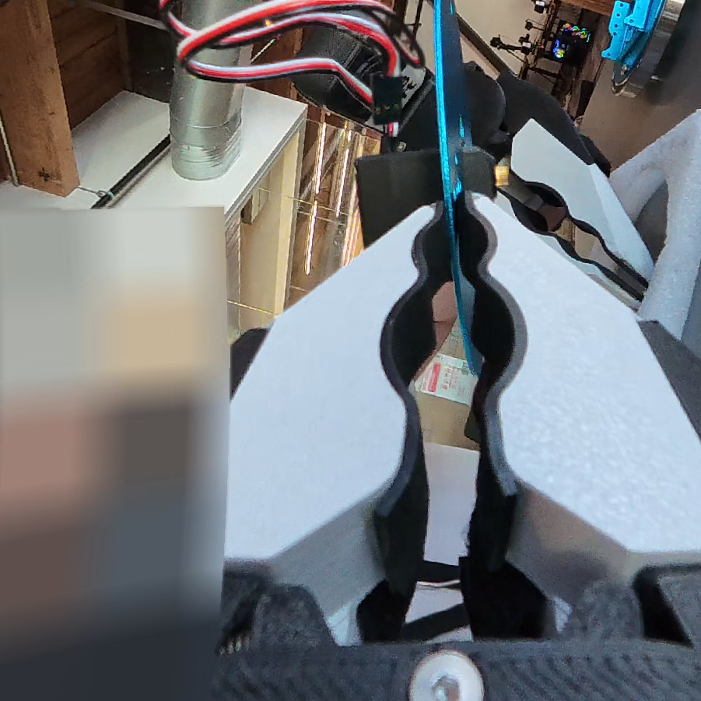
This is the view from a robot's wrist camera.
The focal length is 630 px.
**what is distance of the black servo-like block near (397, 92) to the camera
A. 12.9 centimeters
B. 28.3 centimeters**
B. 28.3 centimeters

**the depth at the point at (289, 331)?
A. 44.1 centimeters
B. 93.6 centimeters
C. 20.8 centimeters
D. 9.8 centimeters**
D. 9.8 centimeters

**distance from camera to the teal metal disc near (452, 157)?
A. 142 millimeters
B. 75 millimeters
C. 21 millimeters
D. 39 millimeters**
A. 142 millimeters

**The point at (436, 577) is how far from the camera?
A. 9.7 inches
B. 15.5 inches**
B. 15.5 inches

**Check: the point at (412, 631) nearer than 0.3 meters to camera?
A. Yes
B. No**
B. No

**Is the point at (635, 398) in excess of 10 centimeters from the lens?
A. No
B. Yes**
A. No

